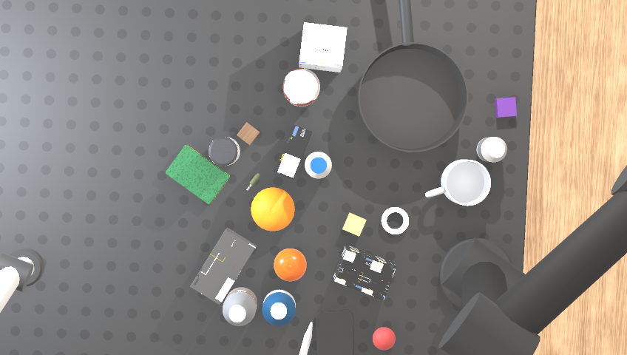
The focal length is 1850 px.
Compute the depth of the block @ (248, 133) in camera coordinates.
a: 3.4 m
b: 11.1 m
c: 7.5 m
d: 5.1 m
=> a: 3.4 m
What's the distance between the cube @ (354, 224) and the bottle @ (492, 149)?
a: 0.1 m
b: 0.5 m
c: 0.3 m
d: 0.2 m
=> c: 0.3 m
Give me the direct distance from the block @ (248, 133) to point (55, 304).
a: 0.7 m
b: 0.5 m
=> b: 0.5 m
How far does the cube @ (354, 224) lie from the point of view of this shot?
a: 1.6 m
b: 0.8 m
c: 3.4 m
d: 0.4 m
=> c: 3.4 m
